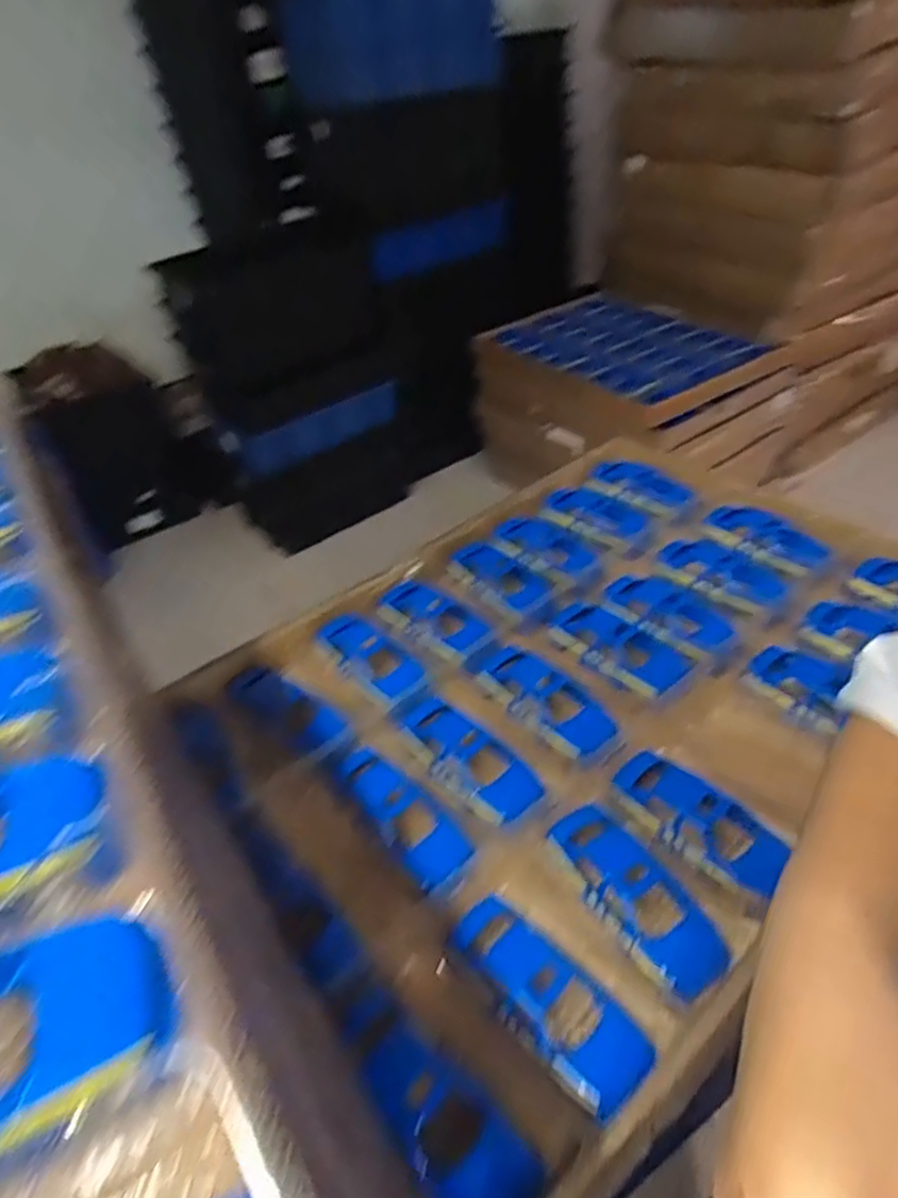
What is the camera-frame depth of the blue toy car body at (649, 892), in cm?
44.9
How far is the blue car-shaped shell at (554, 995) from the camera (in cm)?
40.6
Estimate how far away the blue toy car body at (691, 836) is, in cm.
48.3
